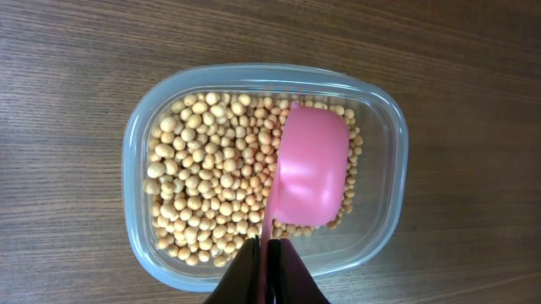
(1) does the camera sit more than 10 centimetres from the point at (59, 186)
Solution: yes
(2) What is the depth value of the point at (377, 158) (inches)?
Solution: about 10.0 inches
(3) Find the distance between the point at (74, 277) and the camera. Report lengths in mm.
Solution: about 192 millimetres
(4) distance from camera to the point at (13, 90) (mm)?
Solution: about 165 millimetres
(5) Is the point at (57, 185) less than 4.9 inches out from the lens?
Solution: no
